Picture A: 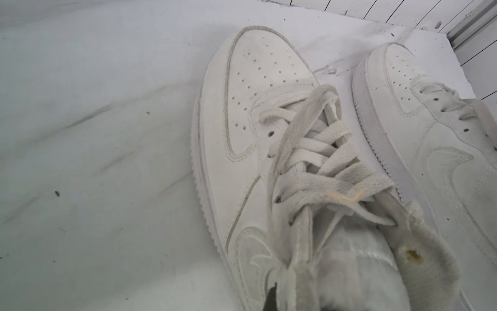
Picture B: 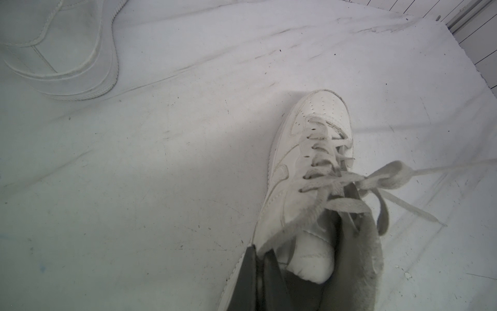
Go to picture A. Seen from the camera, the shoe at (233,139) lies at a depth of 5.1 in.
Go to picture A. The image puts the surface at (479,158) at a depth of 5.6 in.
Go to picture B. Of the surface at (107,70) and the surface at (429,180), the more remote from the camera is the surface at (429,180).
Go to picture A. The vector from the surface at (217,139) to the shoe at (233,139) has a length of 0.4 in.
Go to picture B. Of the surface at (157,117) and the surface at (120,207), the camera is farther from the surface at (157,117).
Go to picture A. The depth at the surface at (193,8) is 9.2 in.
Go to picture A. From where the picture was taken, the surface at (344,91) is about 10.0 in away.
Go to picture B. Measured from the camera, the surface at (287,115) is 7.5 in away.
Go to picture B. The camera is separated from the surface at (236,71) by 9.5 in.
